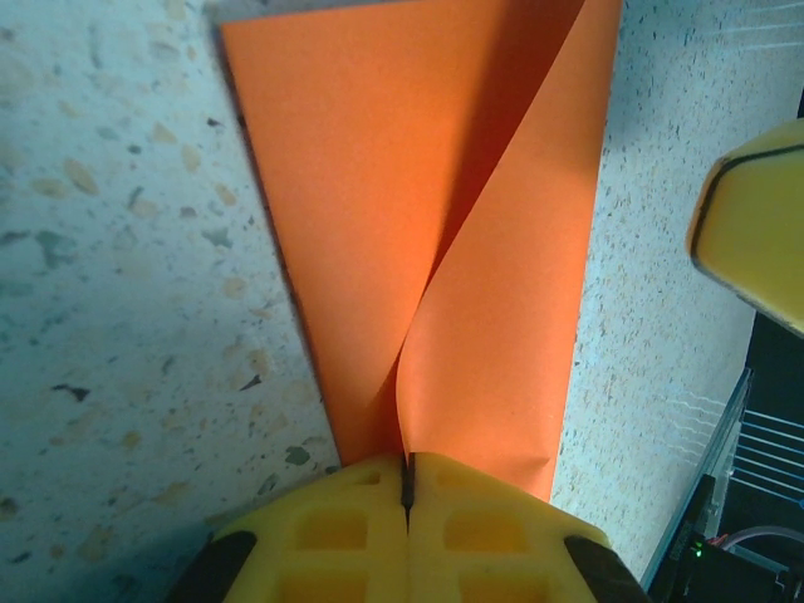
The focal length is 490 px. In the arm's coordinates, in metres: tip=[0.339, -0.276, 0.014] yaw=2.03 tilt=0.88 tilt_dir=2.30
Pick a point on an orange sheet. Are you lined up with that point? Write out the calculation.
Orange sheet: at (425, 132)
Going straight down, the gripper lands at: (392, 472)
Offset right in the picture ≈ 0.003 m
Offset up in the picture ≈ 0.063 m
Picture right, in the arm's axes = (cos(yaw), sin(yaw)) = (cos(2.03), sin(2.03)) = (-0.443, 0.896)
Picture up, in the arm's axes = (-sin(yaw), cos(yaw)) = (-0.896, -0.443)
Move = offset right × picture right + offset up × picture up = 0.003 × (-0.443, 0.896) + 0.063 × (-0.896, -0.443) = (-0.058, -0.025) m
Target = tip + move = (0.339, -0.276) + (-0.058, -0.025) = (0.281, -0.301) m
Distance to move = √((-0.058)² + (-0.025)²) = 0.063 m
Lined up (within 0.02 m)? 0.063 ≥ 0.02, so no
